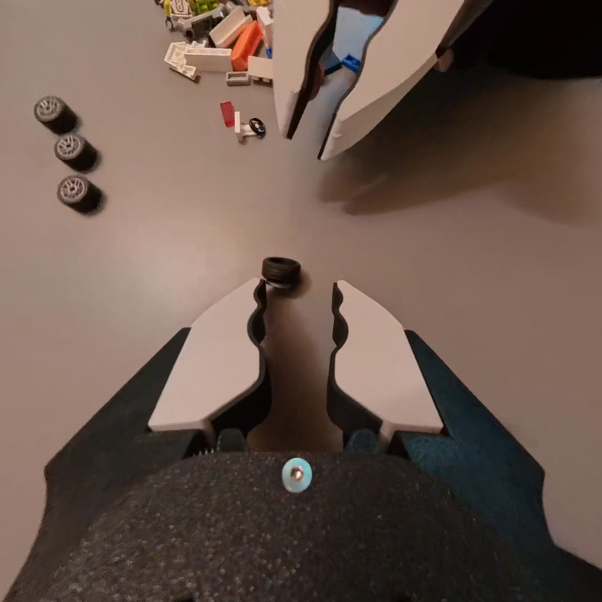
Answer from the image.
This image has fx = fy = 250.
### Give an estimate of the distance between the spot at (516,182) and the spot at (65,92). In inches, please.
12.4 inches.

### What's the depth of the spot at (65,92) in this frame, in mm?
180 millimetres.

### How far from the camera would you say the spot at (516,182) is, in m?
0.161 metres.

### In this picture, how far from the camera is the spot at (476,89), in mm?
175 millimetres.

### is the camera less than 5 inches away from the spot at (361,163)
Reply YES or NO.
NO.

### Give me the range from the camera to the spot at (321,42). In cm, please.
10.5 centimetres.

